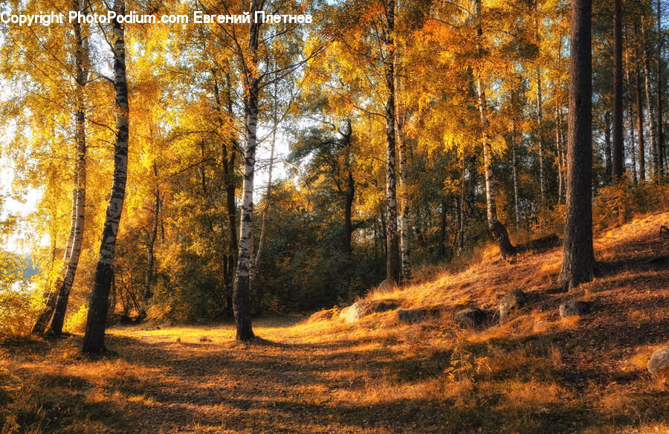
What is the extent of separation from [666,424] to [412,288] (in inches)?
338

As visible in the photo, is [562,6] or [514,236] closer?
[514,236]

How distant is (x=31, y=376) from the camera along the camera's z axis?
18.2 ft

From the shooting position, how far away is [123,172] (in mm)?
7777

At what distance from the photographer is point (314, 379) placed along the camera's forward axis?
6.28 m

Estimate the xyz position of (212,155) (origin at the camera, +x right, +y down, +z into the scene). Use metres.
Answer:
(-5.92, -2.97, 16.44)

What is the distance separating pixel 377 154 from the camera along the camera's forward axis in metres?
18.0

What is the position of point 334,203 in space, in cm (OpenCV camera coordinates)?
(3, -94, 2447)

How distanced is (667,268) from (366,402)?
6.55 m

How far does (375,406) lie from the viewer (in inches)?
192

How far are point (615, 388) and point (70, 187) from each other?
14922mm

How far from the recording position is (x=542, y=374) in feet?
15.7

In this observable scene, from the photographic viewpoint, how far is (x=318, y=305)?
66.1 feet

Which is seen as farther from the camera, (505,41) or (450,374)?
(505,41)

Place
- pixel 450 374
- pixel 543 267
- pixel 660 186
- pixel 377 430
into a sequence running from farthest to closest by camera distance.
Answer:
pixel 660 186
pixel 543 267
pixel 450 374
pixel 377 430

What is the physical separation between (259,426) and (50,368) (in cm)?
446

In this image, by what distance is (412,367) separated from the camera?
5977mm

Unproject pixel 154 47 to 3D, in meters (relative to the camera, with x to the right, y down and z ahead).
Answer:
(-6.04, -5.69, 11.38)

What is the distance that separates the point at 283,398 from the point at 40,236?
972 cm

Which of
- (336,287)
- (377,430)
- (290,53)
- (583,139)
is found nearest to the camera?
(377,430)

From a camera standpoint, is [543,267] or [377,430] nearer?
[377,430]

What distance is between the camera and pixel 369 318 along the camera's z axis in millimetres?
10125

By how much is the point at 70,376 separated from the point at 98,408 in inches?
57.5
